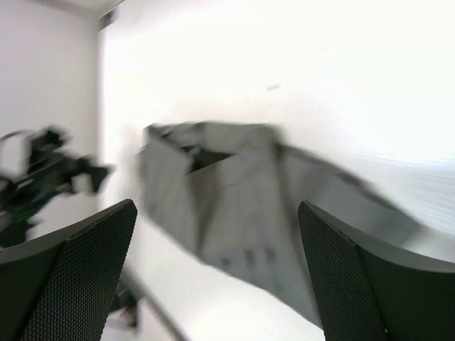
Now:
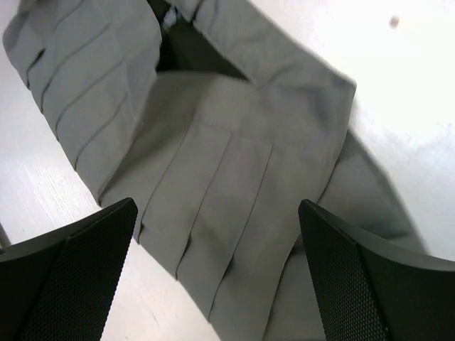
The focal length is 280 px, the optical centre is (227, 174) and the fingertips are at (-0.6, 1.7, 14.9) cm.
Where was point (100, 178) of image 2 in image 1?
[193, 242]
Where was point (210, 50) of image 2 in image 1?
[216, 154]
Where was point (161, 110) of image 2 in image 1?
[200, 192]
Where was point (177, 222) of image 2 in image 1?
[239, 247]
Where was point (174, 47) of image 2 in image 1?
[203, 162]
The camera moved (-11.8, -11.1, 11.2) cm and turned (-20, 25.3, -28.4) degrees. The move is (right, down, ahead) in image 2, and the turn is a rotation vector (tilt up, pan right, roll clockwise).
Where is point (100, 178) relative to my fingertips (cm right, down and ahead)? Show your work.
In image 1: (193, 242)
Lens distortion: small
Corrected for the turn = (193, 242) rotated by (20, -25.3, 28.4) degrees = (47, 85)
Shift in y = 85 - 178 = -93 px
Pixels from centre = 85 - 174 = -89 px
Depth = (focal length × move down - pixels from centre × move ahead) / shift = (280 × (-11.1) - (-89) × 11.2) / (-93) = (-3108 - (-996.8)) / (-93) = -2111.2 / (-93) = 22.7 cm
Right of the camera = (x - centre x) × depth / focal length = (100 - 227) × 22.7 / 280 = -10.3 cm
Down from the camera = (y - centre y) × depth / focal length = (178 - 174) × 22.7 / 280 = 0.3 cm
Offset = (right, down, depth) - fingertips = (-10.3, 0.3, 22.7) - (-0.6, 1.7, 14.9) = (-9.7, -1.4, 7.8) cm
Between the fingers? no
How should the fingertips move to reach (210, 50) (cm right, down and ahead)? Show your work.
In image 1: (216, 154)
Lens distortion: small
Corrected for the turn = (216, 154) rotated by (20, -25.3, 28.4) degrees = (120, 4)
Shift in x = 120 - 210 = -90 px
Pixels from centre = 120 - 227 = -107 px
Depth = (focal length × move right - pixels from centre × move ahead) / shift = (280 × (-11.8) - (-107) × 11.2) / (-90) = (-3304 - (-1198.4)) / (-90) = -2105.6 / (-90) = 23.4 cm
Right of the camera ≈ -1.5 cm
Down from the camera ≈ -10.5 cm
Offset = (right, down, depth) - fingertips = (-1.5, -10.5, 23.4) - (-0.6, 1.7, 14.9) = (-0.9, -12.2, 8.5) cm
Between the fingers? no
